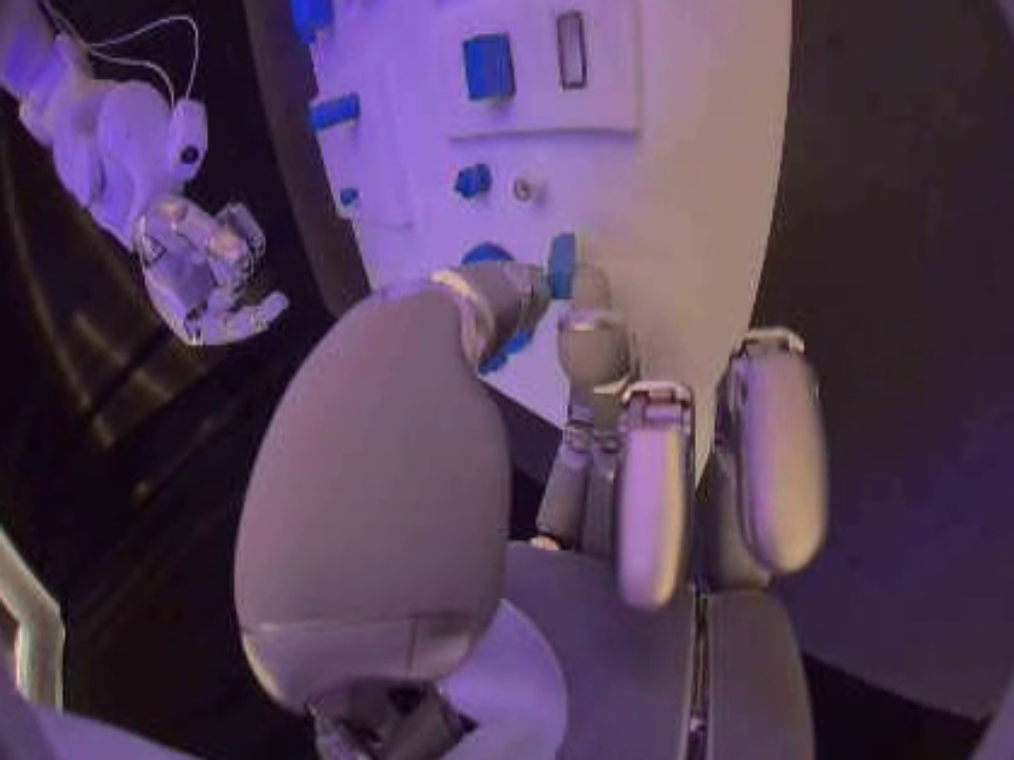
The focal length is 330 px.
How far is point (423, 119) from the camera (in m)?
0.186
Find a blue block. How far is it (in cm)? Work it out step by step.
Location: (486, 56)
Edge pixels: (484, 34), (492, 96)
Size in pixels = sqrt((492 - 484)^2 + (96 - 34)^2) = 63 px
Real size: about 2.4 cm
Depth = focal length * real size / size in pixels = 330 * 2.4 / 63 = 12.6 cm
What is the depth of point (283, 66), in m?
0.297
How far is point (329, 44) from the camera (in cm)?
21.2
